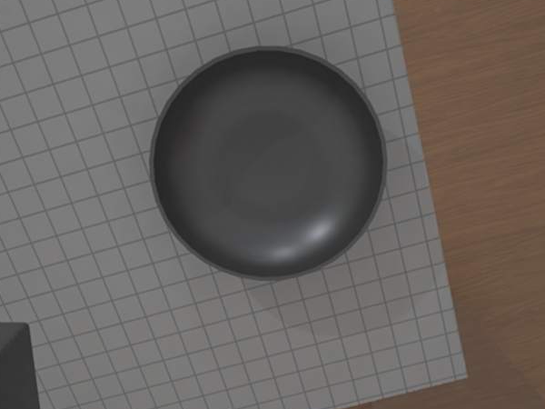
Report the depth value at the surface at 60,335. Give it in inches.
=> 16.8 inches.
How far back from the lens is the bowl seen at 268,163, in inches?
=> 15.2 inches.
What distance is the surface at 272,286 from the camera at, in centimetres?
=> 41.7 centimetres.
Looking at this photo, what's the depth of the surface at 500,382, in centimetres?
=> 107.1 centimetres.
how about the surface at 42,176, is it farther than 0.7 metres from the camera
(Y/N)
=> N.
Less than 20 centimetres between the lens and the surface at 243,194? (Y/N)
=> N.
